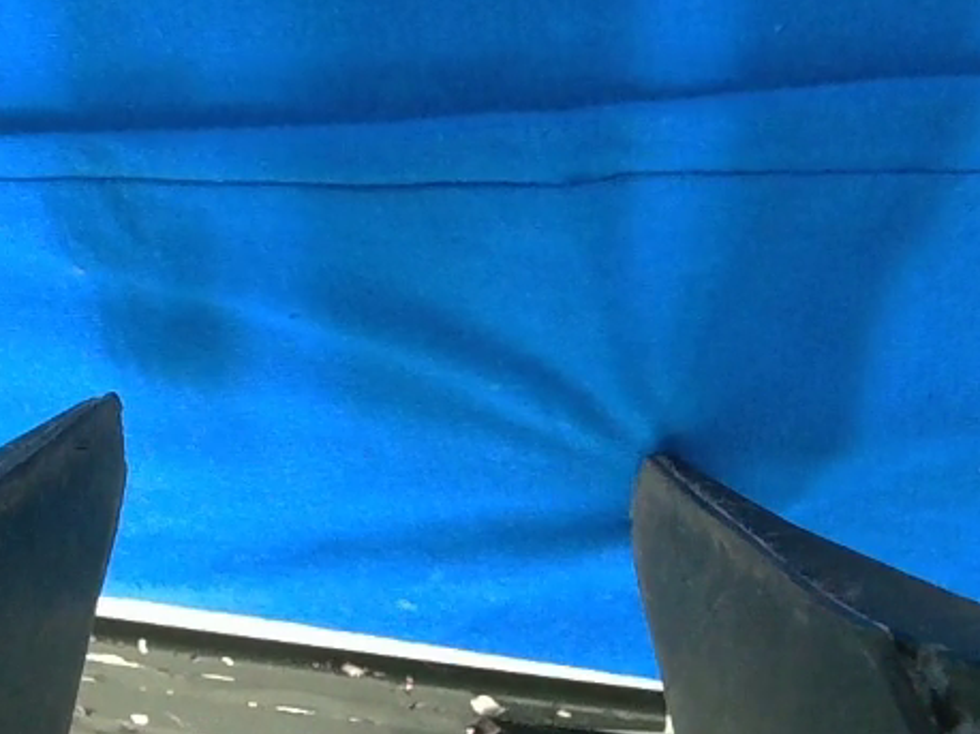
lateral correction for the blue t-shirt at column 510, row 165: right
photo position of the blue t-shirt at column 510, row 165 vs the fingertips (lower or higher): higher
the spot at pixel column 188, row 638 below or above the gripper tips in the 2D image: below
